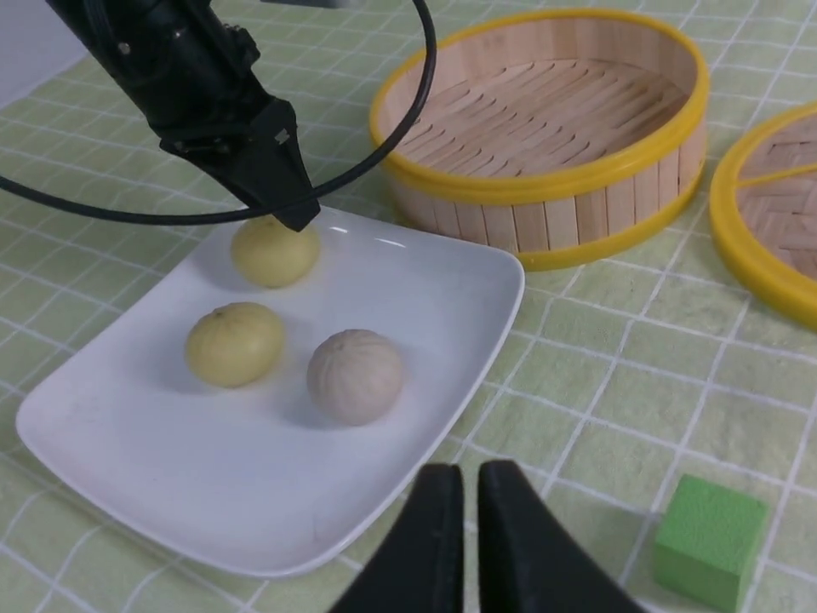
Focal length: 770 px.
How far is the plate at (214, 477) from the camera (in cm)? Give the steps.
Real size ~ 24.2 cm
Edges: (126, 525), (446, 238)
Size in the image = sqrt((446 - 126)**2 + (525 - 238)**2) = 430 px
Depth = focal length * real size / size in the image = 770 * 24.2 / 430 = 43.3 cm
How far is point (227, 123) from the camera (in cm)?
39.0
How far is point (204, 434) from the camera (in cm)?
42.7
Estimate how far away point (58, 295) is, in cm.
55.3
